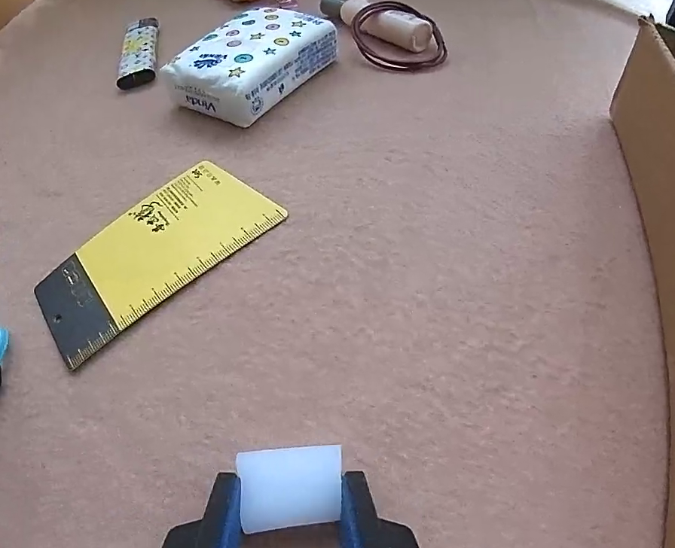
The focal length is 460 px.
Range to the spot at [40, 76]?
about 270mm
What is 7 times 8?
7 times 8 is 56.
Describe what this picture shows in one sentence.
A gripper holds a small white cylinder above a pinkish-brown surface, with a yellow and black ruler card, a tissue pack, a patterned lighter and a few other items lying around.
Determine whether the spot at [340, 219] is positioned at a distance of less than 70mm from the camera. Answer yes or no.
no
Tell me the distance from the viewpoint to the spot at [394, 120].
about 210mm
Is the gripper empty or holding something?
Holding something
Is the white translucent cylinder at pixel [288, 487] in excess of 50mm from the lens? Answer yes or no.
yes
